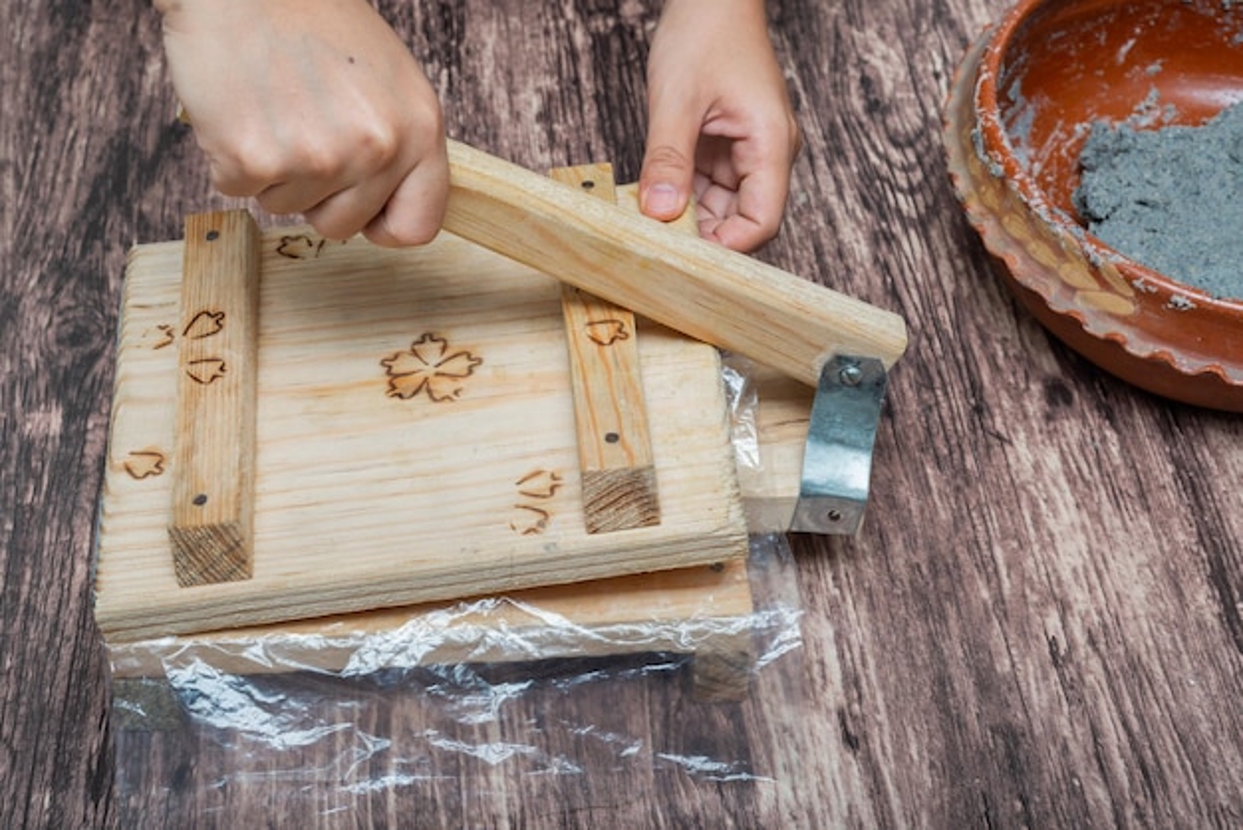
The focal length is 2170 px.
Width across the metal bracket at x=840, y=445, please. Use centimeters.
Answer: Probably around 2.3 cm.
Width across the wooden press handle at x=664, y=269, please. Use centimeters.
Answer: Probably around 2.9 cm.
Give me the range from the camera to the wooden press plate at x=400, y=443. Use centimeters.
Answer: About 73.0 cm.
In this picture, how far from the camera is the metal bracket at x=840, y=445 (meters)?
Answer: Its depth is about 0.758 m.
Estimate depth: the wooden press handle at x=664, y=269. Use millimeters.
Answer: Around 721 mm.
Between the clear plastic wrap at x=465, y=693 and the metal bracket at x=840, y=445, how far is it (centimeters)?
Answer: Estimated: 15.7 cm.
